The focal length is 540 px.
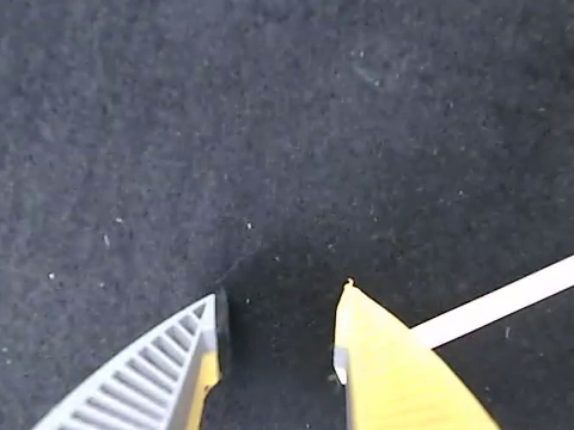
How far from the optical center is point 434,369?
97 millimetres

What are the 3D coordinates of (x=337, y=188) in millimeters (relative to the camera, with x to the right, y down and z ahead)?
(11, -6, 118)

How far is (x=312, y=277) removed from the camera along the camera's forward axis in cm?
12.1

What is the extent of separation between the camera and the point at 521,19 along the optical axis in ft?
0.377

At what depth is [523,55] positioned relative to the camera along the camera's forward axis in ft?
0.382

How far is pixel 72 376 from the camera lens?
0.121 metres

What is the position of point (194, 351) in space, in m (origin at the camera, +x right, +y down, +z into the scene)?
(-0.017, 0.025, 0.100)

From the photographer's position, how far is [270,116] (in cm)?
11.4

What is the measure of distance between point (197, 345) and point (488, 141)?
0.074m

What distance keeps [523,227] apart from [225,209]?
0.215 feet

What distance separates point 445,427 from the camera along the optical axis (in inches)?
3.34

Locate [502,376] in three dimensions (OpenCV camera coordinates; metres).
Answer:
(0.050, 0.038, 0.129)

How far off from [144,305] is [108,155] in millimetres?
34

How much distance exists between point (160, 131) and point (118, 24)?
2.3 cm

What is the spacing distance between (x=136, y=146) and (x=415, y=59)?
0.061m

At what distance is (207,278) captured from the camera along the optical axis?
0.392ft

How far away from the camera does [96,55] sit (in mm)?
109

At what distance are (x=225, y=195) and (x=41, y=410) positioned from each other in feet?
0.215
